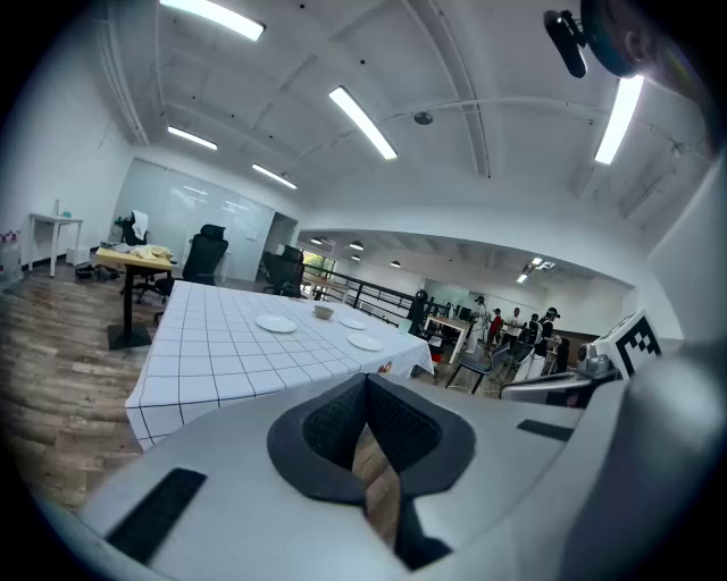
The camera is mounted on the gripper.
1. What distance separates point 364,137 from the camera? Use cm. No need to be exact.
268 centimeters
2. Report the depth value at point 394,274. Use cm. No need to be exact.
582 centimeters
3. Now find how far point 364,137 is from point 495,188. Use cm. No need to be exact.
259 centimeters
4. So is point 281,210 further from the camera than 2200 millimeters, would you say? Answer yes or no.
yes
